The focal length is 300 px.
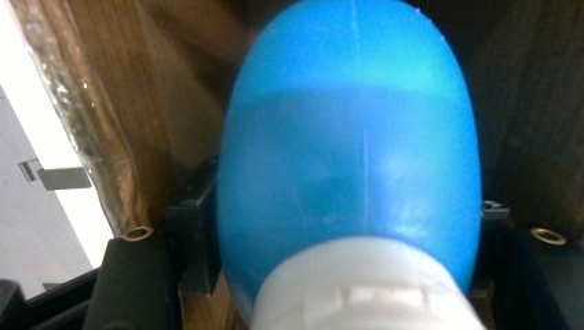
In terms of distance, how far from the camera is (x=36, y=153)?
0.264m

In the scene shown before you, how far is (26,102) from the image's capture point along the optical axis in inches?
9.55

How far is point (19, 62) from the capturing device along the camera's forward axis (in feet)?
0.752

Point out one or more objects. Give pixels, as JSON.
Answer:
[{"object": "box", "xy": [171, 83]}, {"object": "white cap", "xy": [365, 294]}, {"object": "blue bottle", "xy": [351, 153]}]

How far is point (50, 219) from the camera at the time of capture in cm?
104.9

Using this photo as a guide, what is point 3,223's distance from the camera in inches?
41.95

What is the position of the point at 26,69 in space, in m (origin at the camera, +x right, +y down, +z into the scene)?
(-0.207, -0.075, 0.231)

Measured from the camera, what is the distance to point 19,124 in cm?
25.8

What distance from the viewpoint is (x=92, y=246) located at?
0.306 metres

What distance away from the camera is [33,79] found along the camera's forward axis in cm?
23.5
